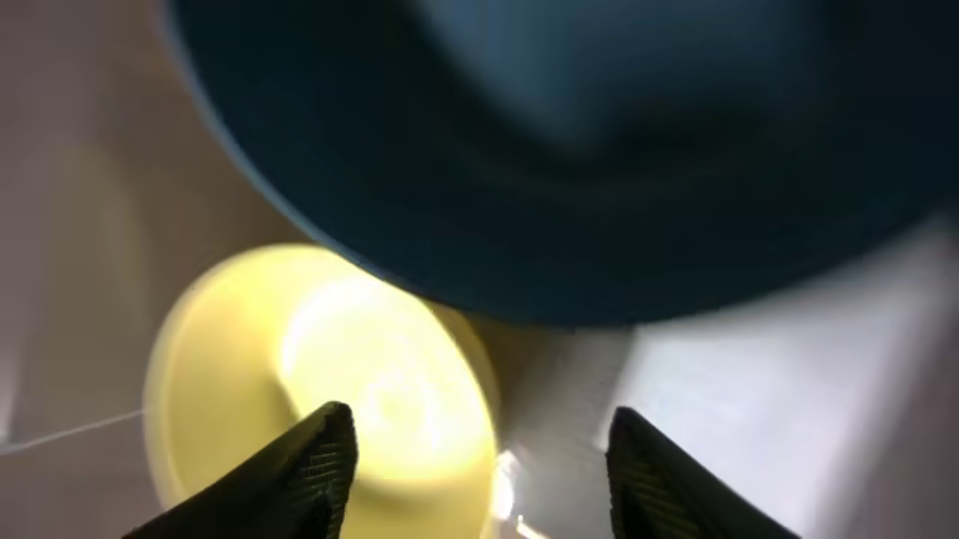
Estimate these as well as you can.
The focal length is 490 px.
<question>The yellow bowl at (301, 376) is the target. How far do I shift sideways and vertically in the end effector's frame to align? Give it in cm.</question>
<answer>Left 7.0 cm, down 4.9 cm.</answer>
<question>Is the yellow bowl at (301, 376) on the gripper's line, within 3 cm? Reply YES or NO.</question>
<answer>NO</answer>
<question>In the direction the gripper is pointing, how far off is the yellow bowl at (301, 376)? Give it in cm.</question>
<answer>Approx. 8.7 cm.</answer>
